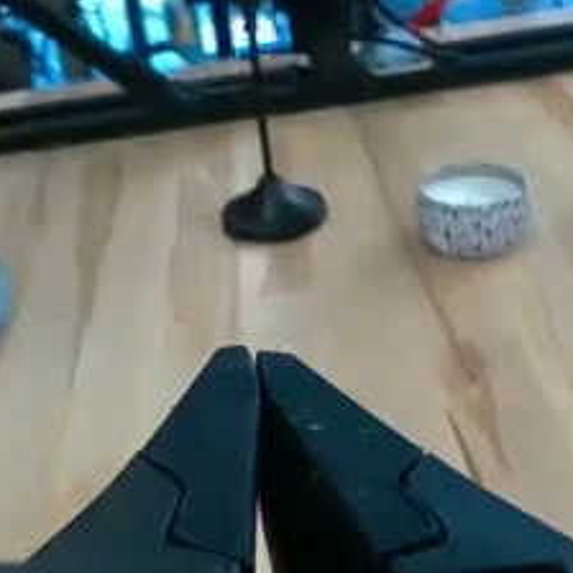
- width of the small round patterned candle tin seen at (469, 195)?
- 5.7 cm
- how far away is the small round patterned candle tin seen at (469, 195) from the camera in this shot
- 45.9 cm
